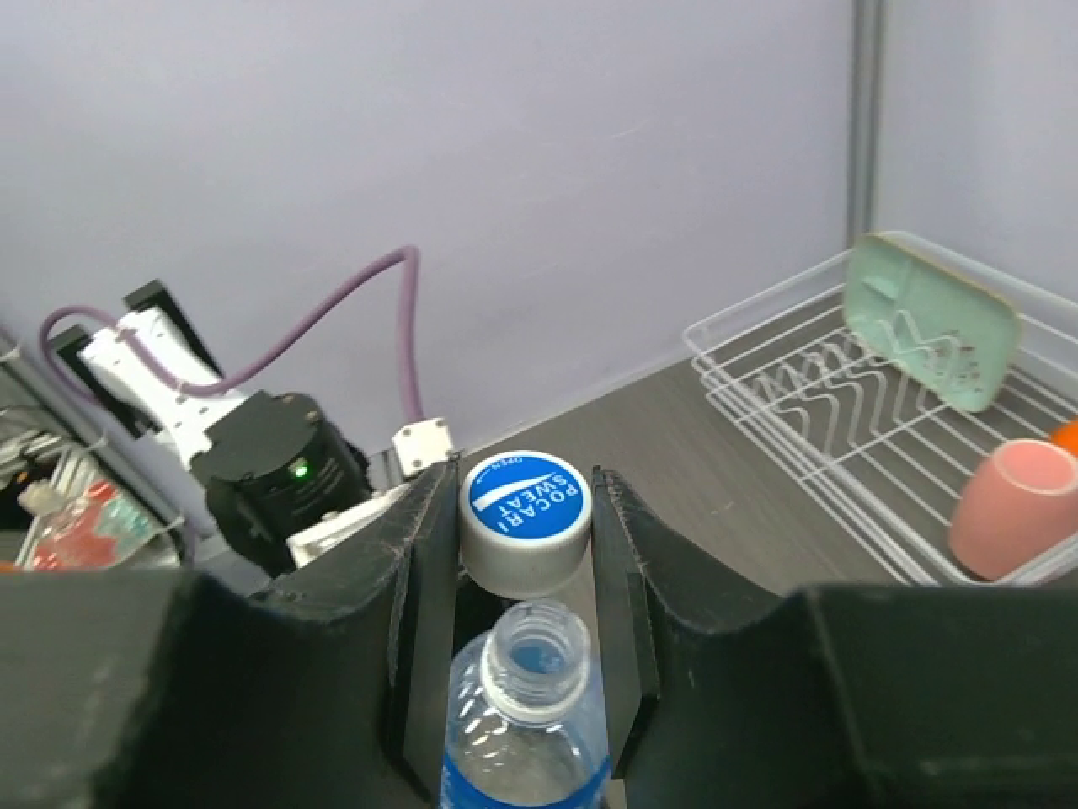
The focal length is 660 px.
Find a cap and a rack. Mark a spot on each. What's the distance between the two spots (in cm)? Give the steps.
Cap: at (526, 501), depth ≈ 13.3 cm
Rack: at (863, 437), depth ≈ 70.4 cm
Difference in the image plane ≈ 34.9 cm
Depth difference = 70.4 − 13.3 = 57.1 cm
Distance = √(difference in the image plane² + depth difference²) = √(34.9² + 57.1²) = 66.9 cm
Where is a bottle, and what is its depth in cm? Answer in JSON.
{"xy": [526, 728], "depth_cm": 19.9}
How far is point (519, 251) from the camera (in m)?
0.804
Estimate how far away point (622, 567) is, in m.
0.088
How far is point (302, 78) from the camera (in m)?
0.632
